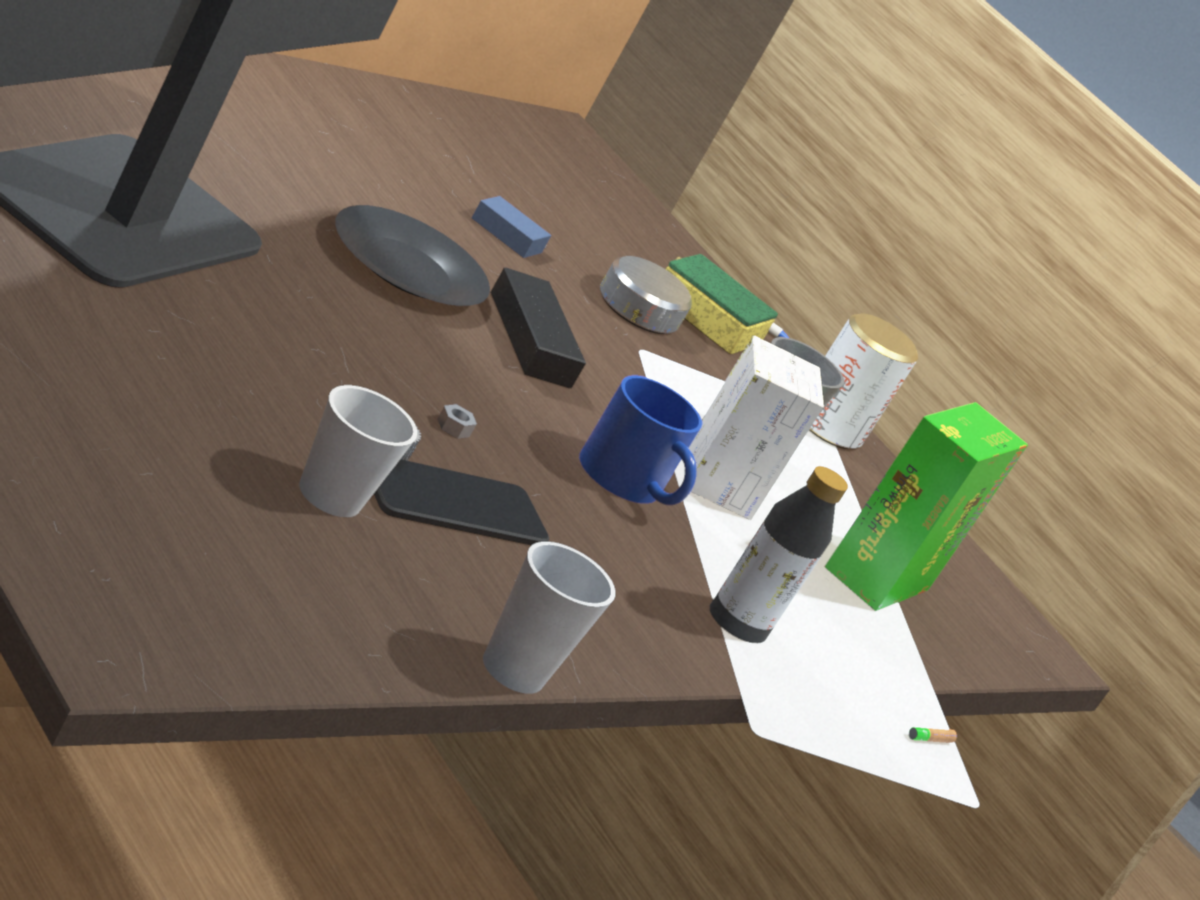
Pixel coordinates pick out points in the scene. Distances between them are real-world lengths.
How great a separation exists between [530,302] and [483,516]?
1.164ft

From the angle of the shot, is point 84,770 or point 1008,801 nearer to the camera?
point 1008,801

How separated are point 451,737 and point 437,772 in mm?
50

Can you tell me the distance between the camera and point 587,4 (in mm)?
2643

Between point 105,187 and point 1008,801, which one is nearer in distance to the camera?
point 105,187

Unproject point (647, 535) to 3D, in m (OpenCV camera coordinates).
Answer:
(0.038, 0.069, 2.014)

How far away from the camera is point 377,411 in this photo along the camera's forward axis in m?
1.82

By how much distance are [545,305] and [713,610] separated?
1.253 feet

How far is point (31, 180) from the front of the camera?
197.6 cm

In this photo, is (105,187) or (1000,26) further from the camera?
(1000,26)

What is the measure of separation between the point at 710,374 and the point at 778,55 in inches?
25.51

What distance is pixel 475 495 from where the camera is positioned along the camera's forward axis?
1.91 metres

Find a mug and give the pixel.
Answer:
[643,442]

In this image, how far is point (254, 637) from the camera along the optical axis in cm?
163.2

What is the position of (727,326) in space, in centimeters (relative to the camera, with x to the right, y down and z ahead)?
(12.2, -11.8, 239.2)

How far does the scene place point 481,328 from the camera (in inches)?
85.76

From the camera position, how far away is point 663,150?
18.060 ft

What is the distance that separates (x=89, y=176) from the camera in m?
2.03
